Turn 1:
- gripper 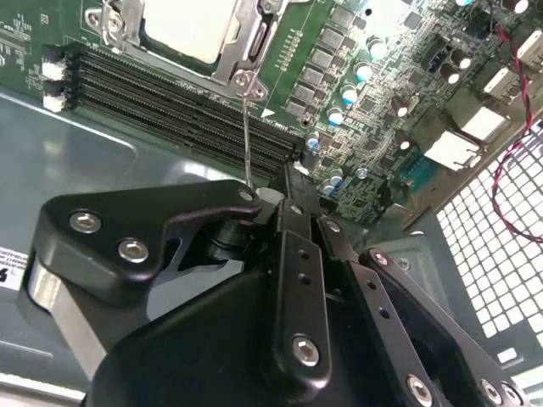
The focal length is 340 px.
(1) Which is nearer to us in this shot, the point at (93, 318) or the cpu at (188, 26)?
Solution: point at (93, 318)
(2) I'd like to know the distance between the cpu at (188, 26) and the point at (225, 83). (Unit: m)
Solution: 0.034
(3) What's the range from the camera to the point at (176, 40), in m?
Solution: 0.172
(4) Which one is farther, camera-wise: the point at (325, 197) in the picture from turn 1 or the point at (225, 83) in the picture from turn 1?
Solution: point at (325, 197) in the picture from turn 1
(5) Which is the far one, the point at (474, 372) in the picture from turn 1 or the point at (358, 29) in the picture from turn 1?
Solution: point at (358, 29) in the picture from turn 1
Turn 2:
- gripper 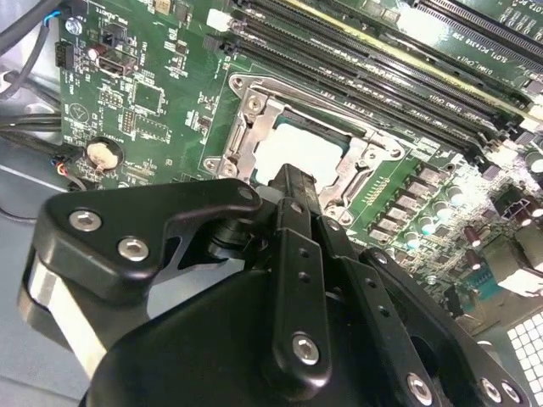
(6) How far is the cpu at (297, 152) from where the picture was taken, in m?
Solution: 0.190
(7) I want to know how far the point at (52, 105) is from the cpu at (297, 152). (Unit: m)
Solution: 0.165
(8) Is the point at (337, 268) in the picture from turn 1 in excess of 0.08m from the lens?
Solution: Yes
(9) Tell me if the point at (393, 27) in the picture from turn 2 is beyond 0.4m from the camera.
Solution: No
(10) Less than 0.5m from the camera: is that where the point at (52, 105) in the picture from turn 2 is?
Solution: Yes
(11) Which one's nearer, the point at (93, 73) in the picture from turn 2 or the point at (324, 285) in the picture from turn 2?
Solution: point at (324, 285) in the picture from turn 2
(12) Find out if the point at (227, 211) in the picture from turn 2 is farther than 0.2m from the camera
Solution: No
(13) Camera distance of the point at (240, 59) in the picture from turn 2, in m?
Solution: 0.171
